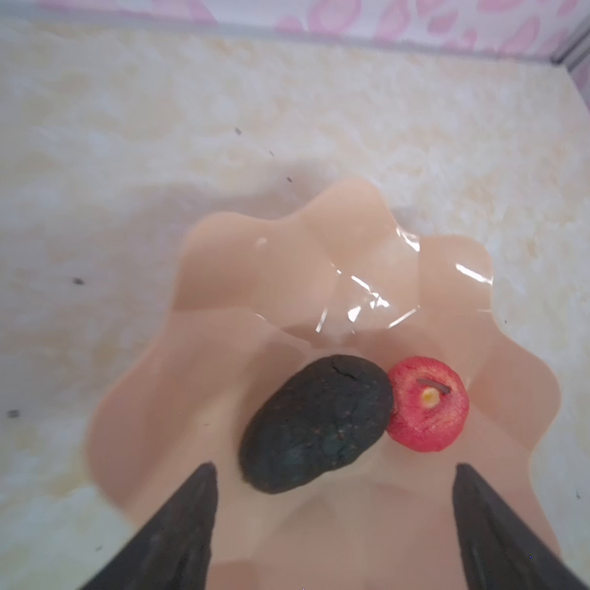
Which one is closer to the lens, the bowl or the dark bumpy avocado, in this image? The dark bumpy avocado
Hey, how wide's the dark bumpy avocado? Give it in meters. About 0.050 m
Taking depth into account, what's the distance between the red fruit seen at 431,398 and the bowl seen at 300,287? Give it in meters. About 0.103 m
